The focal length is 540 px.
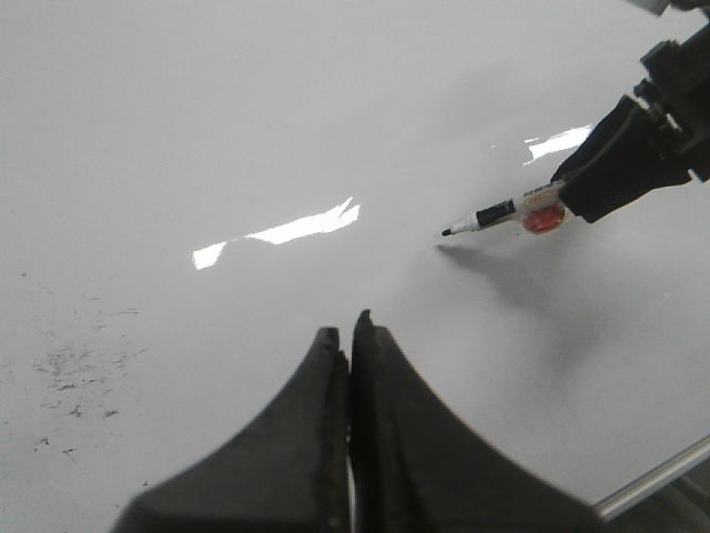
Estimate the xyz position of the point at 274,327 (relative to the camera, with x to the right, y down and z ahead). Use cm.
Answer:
(-5.8, 6.1, 38.8)

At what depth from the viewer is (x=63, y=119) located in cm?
35.6

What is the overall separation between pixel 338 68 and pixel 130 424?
0.29m

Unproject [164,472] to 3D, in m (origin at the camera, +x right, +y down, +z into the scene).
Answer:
(-0.123, 0.149, 0.354)

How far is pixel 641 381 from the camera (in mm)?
477

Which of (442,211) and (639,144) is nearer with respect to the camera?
(639,144)

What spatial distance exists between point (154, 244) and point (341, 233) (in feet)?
0.43

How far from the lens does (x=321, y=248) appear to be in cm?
40.5

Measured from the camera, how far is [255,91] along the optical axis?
1.312ft

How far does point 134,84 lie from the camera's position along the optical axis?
1.221 ft

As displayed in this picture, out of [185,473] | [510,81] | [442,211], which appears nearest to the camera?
[185,473]

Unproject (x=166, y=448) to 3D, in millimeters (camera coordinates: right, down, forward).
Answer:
(-123, 134, 355)

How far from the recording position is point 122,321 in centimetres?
35.5

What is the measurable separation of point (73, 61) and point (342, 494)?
378 mm

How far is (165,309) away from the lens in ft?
1.20

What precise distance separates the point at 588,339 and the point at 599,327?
1.5 centimetres

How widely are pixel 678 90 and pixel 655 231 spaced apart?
0.22 metres

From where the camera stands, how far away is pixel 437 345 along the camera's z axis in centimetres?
42.5

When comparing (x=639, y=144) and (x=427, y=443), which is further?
(x=639, y=144)

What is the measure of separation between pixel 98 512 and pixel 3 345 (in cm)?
11.7

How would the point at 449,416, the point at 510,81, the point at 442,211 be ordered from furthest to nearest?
1. the point at 510,81
2. the point at 442,211
3. the point at 449,416

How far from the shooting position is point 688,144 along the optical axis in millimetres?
309

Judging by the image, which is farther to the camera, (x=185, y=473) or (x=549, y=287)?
(x=549, y=287)
